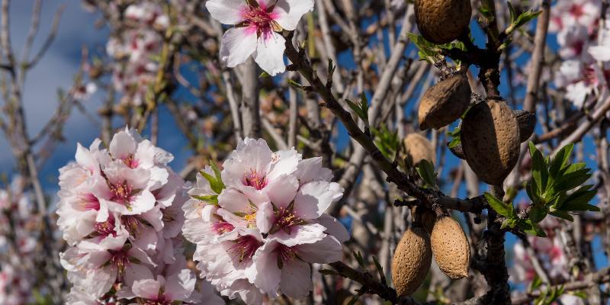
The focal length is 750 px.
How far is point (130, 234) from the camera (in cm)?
39.7
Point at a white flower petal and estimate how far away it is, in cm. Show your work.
Location: (268, 268)
Endpoints: (267, 242), (269, 296)
Span in pixels = √((269 - 267)² + (296 - 242)²) = 54 px
Actual span ≈ 2.4 cm
Distance = focal length · actual span / span in pixels = 750 · 2.4 / 54 = 33.3 cm
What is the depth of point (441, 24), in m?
0.304
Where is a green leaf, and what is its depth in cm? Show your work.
Location: (538, 168)
Endpoints: (532, 142), (543, 193)
Span in pixels = √((543 - 532)² + (193 - 142)²) = 52 px
Actual span ≈ 2.2 cm
Distance = focal length · actual span / span in pixels = 750 · 2.2 / 52 = 31.7 cm
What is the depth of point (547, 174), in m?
0.321
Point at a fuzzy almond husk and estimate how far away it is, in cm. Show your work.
Location: (491, 140)
Endpoints: (489, 100), (493, 184)
Span in pixels = √((493 - 489)² + (184 - 100)²) = 84 px
Actual span ≈ 3.4 cm
Distance = focal length · actual span / span in pixels = 750 · 3.4 / 84 = 30.4 cm
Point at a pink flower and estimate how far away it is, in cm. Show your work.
Location: (292, 265)
Endpoints: (254, 280), (341, 246)
Span in pixels = √((341 - 254)² + (280 - 246)²) = 93 px
Actual span ≈ 4.2 cm
Distance = focal length · actual span / span in pixels = 750 · 4.2 / 93 = 33.9 cm
